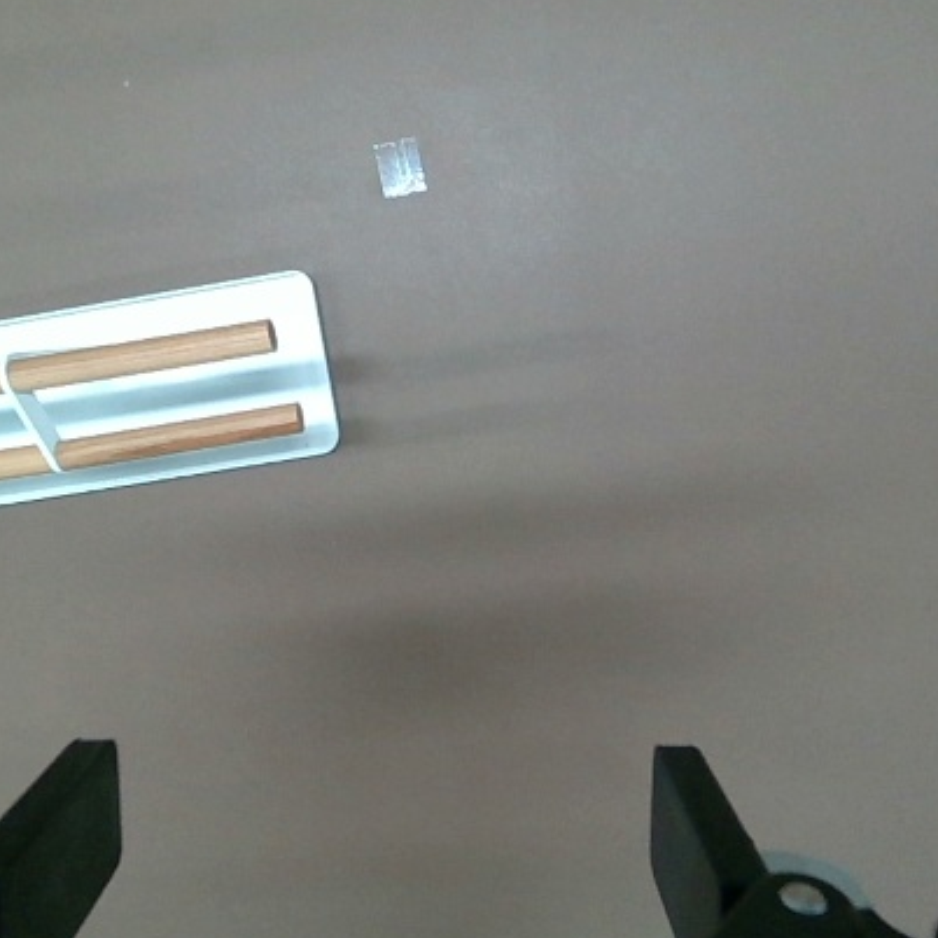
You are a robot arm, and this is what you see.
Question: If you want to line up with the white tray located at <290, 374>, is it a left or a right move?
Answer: left

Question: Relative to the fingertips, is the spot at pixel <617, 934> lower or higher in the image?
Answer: lower

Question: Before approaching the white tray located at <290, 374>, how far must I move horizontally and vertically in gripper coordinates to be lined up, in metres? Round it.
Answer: 0.08 to the left and 0.06 up

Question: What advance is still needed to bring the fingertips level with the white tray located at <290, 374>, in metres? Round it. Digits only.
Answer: 0.36

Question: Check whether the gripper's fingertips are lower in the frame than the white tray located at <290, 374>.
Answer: yes

